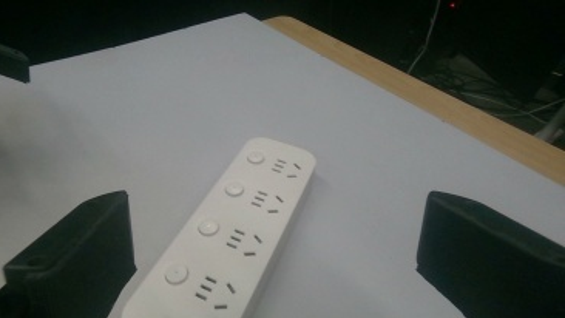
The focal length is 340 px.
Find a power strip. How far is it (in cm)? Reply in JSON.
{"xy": [190, 304], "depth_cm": 20.6}
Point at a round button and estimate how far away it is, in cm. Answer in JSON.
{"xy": [176, 270], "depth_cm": 22.0}
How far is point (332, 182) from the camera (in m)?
0.326
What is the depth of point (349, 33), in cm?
204.8
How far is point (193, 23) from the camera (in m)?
0.645
